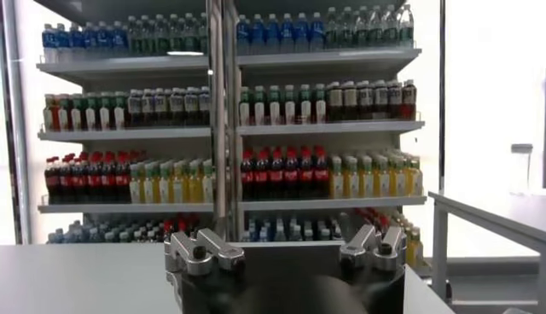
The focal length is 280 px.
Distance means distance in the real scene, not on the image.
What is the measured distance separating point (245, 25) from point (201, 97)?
404mm

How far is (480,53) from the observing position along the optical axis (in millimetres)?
1778

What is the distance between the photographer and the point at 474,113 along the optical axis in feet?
5.933

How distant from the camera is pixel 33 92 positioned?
198.9 centimetres

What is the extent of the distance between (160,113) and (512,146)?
1.502 metres

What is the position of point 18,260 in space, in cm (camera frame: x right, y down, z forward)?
(-52.2, 20.3, 56.9)

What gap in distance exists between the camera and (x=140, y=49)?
138.8 centimetres

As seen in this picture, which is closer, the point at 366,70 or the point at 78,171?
the point at 78,171

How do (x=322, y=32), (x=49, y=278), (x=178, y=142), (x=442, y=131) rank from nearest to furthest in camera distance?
(x=49, y=278) → (x=442, y=131) → (x=322, y=32) → (x=178, y=142)

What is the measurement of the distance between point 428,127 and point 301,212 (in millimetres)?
967

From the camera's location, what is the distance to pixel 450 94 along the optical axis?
1797 millimetres

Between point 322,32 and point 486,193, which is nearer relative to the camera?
point 486,193

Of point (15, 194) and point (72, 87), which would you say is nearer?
point (15, 194)

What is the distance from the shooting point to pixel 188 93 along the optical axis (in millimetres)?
1367

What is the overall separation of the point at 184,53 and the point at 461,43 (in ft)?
5.518

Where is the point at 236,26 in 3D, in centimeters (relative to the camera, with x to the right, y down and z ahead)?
(-18.8, -63.1, 133.4)

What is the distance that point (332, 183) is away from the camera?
52.57 inches

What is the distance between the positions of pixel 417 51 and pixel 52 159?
1.850m

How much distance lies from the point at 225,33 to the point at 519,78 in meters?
1.860

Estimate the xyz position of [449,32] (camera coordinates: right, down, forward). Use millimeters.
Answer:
(1087, -802, 1765)

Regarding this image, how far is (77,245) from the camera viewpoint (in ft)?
2.092

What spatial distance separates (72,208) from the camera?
1355 millimetres

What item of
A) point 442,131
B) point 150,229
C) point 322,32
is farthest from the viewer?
point 150,229
